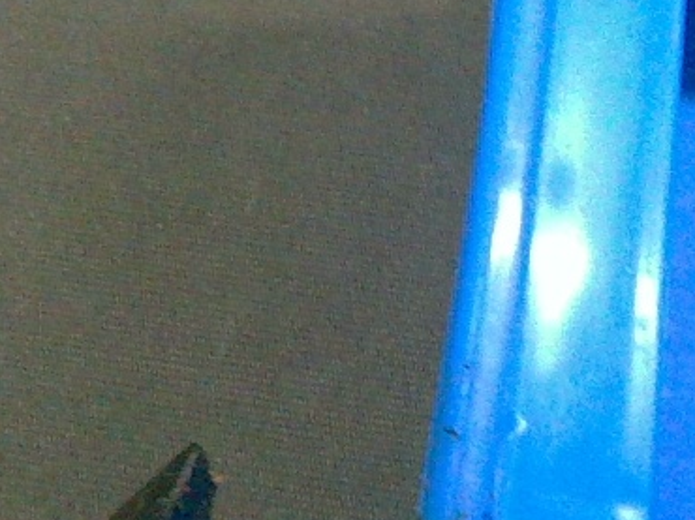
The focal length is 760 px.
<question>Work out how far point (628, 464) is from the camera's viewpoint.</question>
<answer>7.4 centimeters</answer>
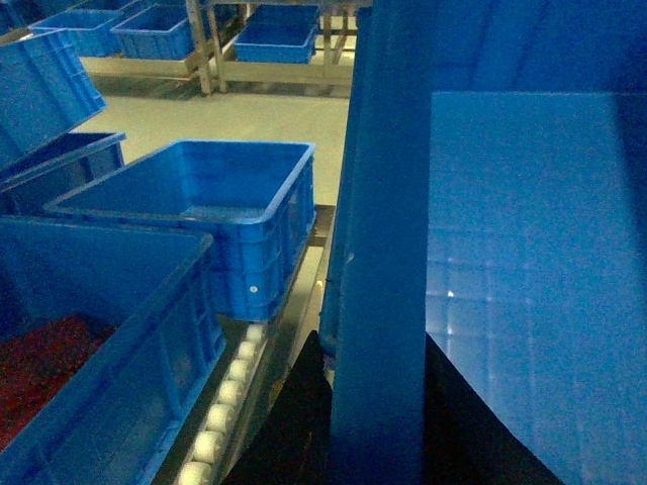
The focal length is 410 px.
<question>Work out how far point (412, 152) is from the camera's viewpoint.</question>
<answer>8.6 centimeters</answer>
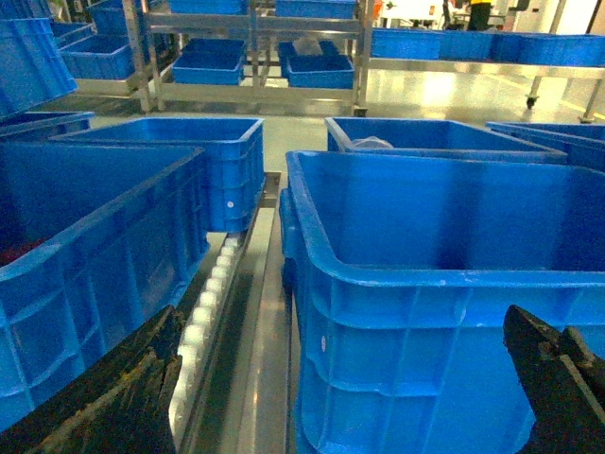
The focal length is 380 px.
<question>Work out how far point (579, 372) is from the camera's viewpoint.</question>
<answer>7.8 centimeters</answer>
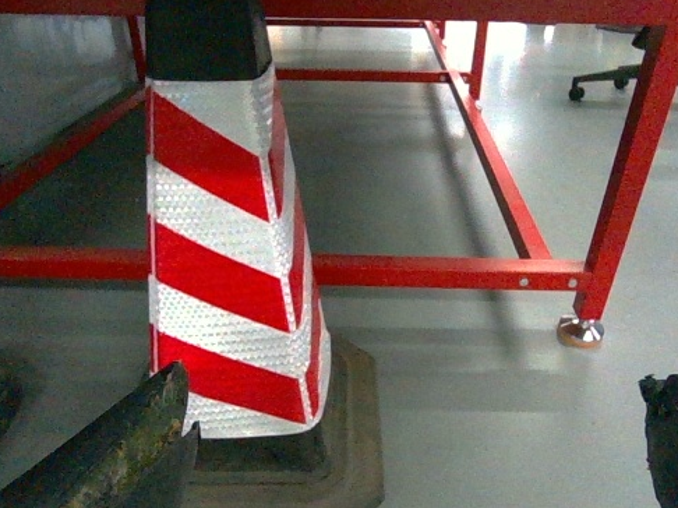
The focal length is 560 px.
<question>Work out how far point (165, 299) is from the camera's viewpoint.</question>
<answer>60.9 centimeters</answer>
